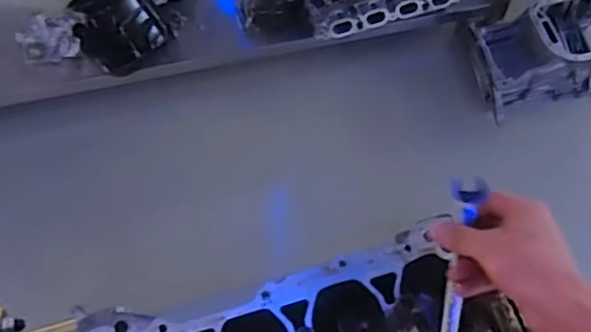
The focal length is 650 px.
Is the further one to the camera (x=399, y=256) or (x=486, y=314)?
(x=399, y=256)

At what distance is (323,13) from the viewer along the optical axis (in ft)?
4.868

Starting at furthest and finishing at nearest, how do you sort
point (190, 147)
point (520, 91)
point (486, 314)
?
point (190, 147) → point (520, 91) → point (486, 314)

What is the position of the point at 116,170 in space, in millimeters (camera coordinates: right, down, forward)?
(-500, 9, 1897)

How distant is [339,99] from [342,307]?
52.82 inches

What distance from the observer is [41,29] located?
1.510 m

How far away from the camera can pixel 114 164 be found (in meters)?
1.888

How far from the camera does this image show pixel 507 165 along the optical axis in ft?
6.077

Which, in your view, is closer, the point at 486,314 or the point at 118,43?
the point at 486,314

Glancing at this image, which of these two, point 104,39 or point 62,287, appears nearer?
point 104,39

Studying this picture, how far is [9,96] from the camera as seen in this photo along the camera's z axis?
167.3 cm

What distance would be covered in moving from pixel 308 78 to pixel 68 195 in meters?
0.735

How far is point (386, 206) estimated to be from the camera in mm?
1993

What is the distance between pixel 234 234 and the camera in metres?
2.041

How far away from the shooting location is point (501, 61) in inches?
63.40

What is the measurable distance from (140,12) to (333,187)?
81.3cm

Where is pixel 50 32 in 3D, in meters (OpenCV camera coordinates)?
(-0.553, -0.307, 1.524)

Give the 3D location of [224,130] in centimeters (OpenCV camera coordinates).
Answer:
(-21.0, -10.8, 197.4)

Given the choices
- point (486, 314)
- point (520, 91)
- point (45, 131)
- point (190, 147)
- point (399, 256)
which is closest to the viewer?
point (486, 314)

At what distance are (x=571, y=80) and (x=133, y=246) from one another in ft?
4.277

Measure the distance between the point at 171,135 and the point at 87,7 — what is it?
0.461 metres

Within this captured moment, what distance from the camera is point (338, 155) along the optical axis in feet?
6.520

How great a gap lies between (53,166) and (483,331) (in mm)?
1501
